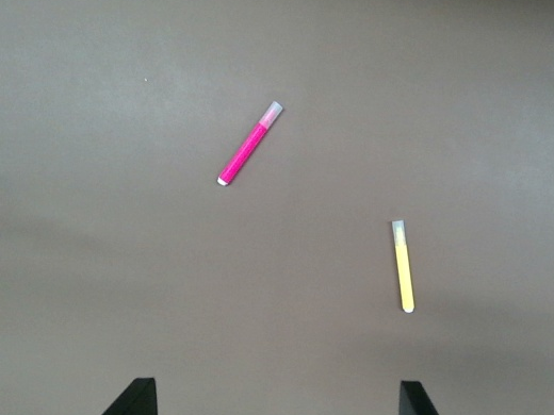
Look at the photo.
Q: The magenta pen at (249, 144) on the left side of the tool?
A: Yes
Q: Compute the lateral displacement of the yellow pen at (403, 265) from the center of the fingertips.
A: 0.147 m to the right.
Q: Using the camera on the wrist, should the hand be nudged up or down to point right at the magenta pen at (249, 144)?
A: Needs to go up.
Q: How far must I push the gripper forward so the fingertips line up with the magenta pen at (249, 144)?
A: The magenta pen at (249, 144) is 0.415 m ahead.
